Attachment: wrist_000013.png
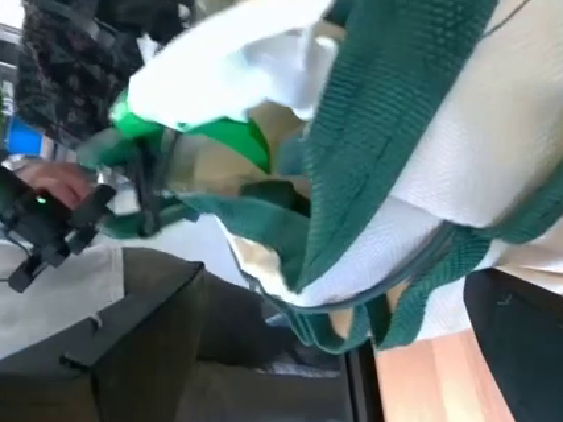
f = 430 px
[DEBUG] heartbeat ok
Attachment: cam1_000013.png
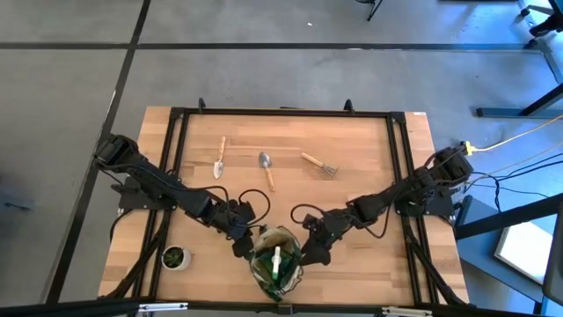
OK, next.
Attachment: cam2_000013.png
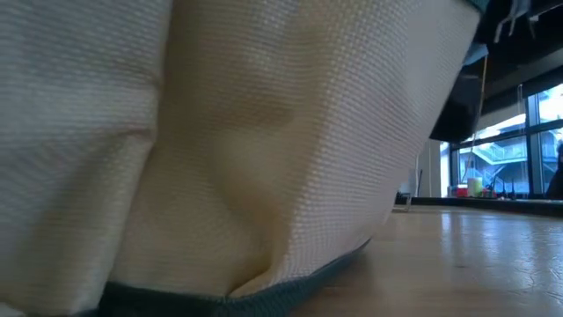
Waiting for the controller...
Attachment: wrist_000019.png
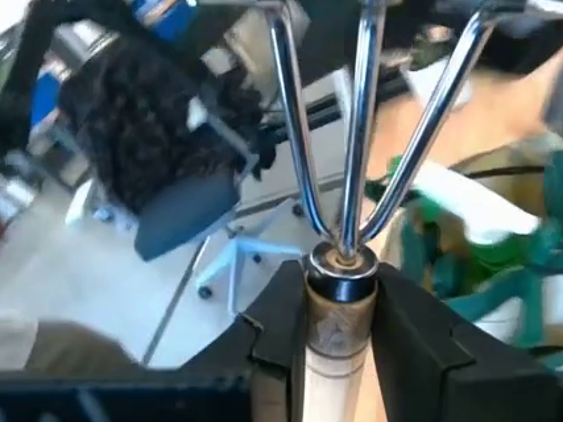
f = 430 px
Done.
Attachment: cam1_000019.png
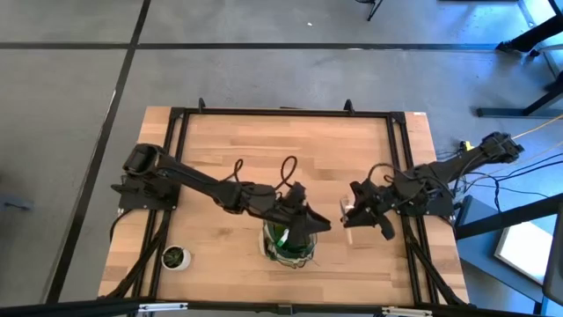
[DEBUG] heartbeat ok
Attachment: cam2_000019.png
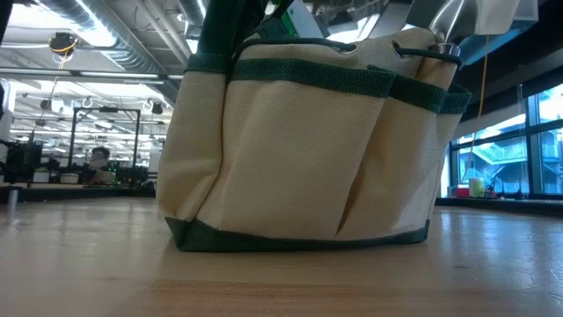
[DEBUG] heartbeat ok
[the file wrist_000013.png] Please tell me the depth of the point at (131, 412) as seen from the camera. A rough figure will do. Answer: 3 inches from the camera.
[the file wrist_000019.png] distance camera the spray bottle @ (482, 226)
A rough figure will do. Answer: The spray bottle @ (482, 226) sits about 9 inches away.
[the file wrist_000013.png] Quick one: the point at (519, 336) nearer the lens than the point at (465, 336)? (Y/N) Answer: Y.
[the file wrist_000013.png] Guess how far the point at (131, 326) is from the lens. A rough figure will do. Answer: Somewhere near 3 inches.
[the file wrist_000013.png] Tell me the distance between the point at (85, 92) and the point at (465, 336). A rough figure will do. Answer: My estimate is 66 inches.
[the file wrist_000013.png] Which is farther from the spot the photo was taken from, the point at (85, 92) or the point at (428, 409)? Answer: The point at (85, 92) is farther.
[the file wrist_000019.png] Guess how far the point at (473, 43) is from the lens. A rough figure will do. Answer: That's 3 inches.
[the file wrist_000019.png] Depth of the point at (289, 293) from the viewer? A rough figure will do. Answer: It's about 3 inches away.
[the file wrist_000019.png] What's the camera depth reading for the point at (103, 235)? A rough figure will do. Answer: About 147 inches from the camera.
